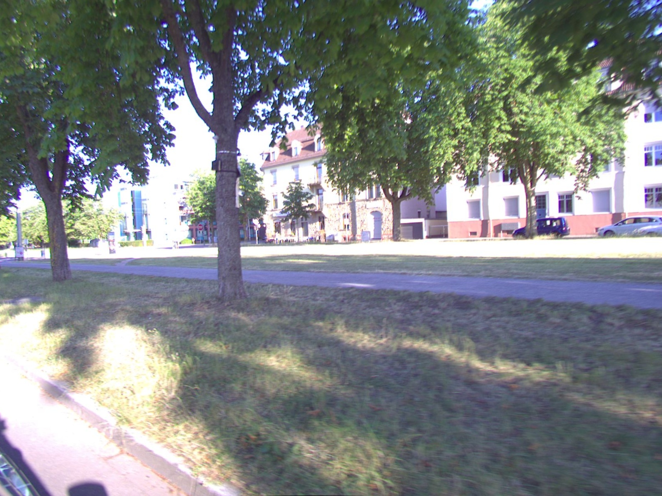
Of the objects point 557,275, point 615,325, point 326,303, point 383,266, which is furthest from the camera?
point 383,266

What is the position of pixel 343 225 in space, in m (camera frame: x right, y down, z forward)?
(1.63, -2.94, 54.17)

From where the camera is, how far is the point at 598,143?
23.5 metres

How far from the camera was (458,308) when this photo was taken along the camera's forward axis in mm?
6239

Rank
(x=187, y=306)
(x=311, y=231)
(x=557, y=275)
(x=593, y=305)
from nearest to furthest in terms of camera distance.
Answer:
1. (x=593, y=305)
2. (x=187, y=306)
3. (x=557, y=275)
4. (x=311, y=231)

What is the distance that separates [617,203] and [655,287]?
3377 centimetres

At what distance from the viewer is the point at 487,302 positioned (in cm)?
630

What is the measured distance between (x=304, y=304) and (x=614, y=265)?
366 inches

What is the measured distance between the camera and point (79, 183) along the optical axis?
14896mm

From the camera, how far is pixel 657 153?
33.6m

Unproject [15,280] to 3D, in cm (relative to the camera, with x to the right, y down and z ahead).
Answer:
(-1233, 126, 1570)

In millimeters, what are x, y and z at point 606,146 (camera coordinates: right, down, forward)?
(15352, -5530, 23601)

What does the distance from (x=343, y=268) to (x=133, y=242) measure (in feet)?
246

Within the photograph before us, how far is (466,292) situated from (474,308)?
3.90 ft

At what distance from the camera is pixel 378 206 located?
4984cm

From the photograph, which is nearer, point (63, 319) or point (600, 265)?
point (63, 319)

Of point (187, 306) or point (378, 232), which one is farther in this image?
point (378, 232)

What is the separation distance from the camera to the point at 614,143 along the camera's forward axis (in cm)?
2364

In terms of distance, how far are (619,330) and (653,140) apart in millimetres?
37599

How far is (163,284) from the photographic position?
1156 centimetres

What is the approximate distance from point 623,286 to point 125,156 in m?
9.19

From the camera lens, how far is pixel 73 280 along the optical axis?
13422mm
